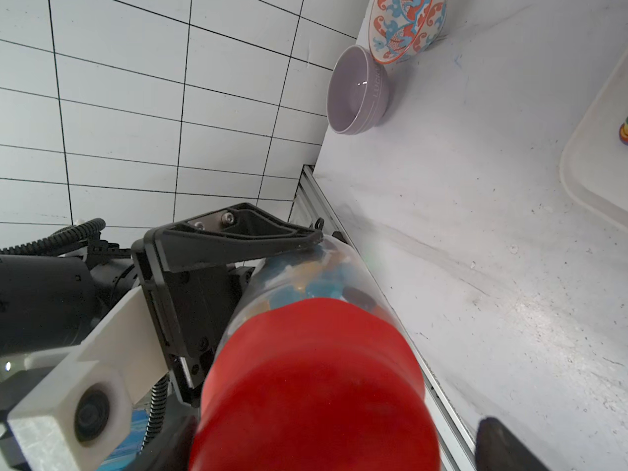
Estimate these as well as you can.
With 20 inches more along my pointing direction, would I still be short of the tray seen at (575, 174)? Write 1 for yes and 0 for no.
0
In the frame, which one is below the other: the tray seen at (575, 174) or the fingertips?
In the frame, the fingertips are below the tray seen at (575, 174).
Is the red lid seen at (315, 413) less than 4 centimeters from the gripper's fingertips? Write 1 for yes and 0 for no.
1
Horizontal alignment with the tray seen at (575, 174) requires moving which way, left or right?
Aligning the TCP with the tray seen at (575, 174) requires a shift to the right.
